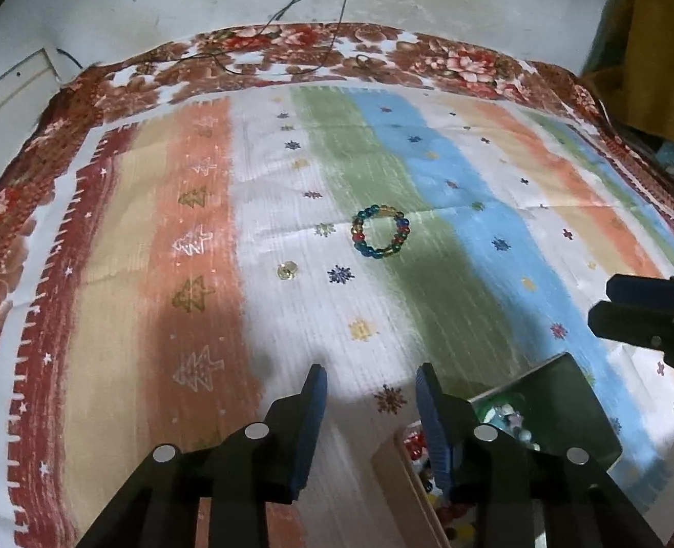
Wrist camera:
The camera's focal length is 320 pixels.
[INFO] range the surface at (627, 425) to the open jewelry box at (419, 502): 0.256 m.
[INFO] depth at the surface at (289, 480): 0.063 m.
[INFO] farthest of the open jewelry box at (419, 502) and the striped cloth at (211, 245): The striped cloth.
[INFO] the surface at (316, 283) camera range: 0.272 m.
[INFO] estimated depth of the surface at (239, 395): 0.201 m.
[INFO] extra depth of the surface at (389, 86) over the surface at (456, 239): 0.292 m.
